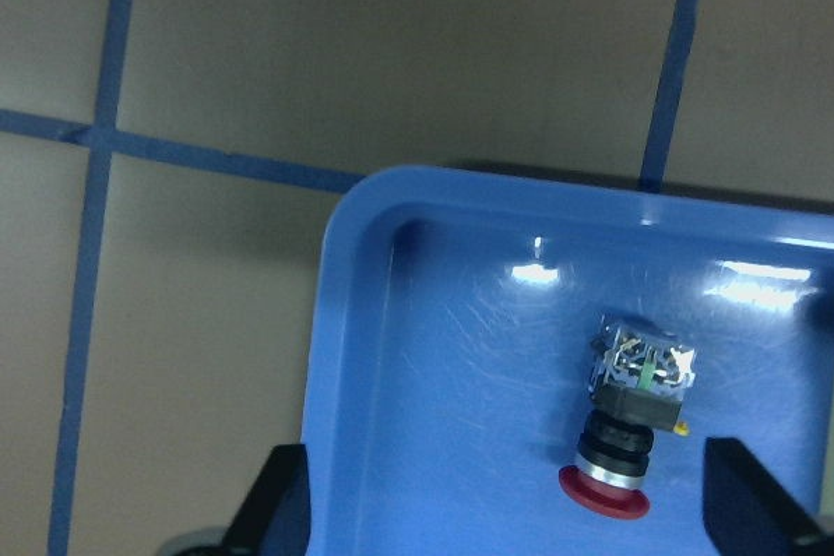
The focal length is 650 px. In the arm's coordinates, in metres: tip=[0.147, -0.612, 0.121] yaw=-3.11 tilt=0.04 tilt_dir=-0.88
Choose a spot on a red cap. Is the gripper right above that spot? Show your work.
Red cap: at (619, 503)
Spot straight below the gripper: (487, 327)
Error right in the image ~ 0.051 m
Error up in the image ~ -0.066 m
Image right, in the arm's axes = (cos(yaw), sin(yaw)) = (cos(-3.11), sin(-3.11)) = (-1.000, -0.032)
Image up, in the arm's axes = (-sin(yaw), cos(yaw)) = (0.032, -1.000)
Move = error right * image right + error up * image up = 0.051 * (-1.000, -0.032) + (-0.066) * (0.032, -1.000) = (-0.053, 0.064) m
Target = tip + move = (0.147, -0.612) + (-0.053, 0.064) = (0.094, -0.548) m
Distance to move = sqrt((-0.053)**2 + 0.064**2) = 0.083 m
Lined up (within 0.02 m)? 0.083 >= 0.02, so no
